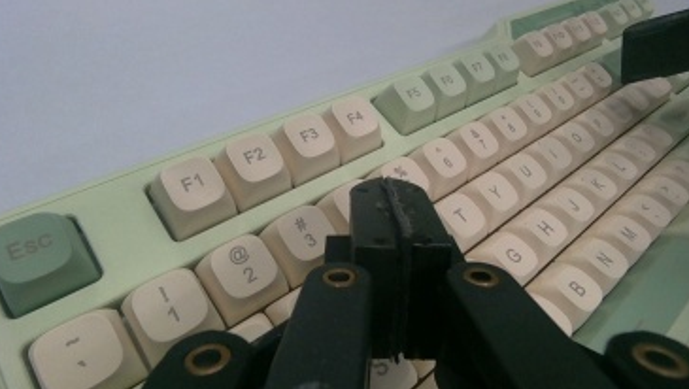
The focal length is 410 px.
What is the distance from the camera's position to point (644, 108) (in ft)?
0.63

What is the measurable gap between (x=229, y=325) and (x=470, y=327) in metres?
0.06

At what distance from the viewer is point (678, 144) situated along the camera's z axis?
18.9 centimetres

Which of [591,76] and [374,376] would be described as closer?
[374,376]

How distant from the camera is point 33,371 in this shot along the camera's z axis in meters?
0.08

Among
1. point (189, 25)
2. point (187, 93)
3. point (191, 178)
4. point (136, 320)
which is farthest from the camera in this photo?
point (189, 25)

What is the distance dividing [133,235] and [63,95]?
3.88 inches

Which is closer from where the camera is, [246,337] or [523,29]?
[246,337]

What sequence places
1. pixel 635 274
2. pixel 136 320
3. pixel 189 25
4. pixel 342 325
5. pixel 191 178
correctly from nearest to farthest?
pixel 342 325 < pixel 136 320 < pixel 191 178 < pixel 635 274 < pixel 189 25

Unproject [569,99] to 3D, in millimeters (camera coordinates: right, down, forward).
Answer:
(95, -40, 175)

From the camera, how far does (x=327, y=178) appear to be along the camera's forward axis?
0.413ft

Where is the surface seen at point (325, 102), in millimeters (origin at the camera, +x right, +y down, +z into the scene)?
(-6, -31, 141)

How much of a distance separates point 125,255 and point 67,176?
2.55 inches

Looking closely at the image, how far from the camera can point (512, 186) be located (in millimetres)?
142

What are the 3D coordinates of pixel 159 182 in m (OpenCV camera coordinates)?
(-0.047, -0.003, 0.103)

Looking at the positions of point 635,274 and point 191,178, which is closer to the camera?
point 191,178

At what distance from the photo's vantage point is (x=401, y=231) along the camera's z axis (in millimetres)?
80

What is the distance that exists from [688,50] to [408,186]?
14.9 centimetres

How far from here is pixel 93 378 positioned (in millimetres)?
77

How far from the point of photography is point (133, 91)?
0.17m

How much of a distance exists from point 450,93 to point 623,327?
9.4 centimetres

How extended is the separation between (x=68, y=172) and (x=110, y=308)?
0.07m

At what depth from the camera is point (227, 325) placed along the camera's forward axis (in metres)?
0.10
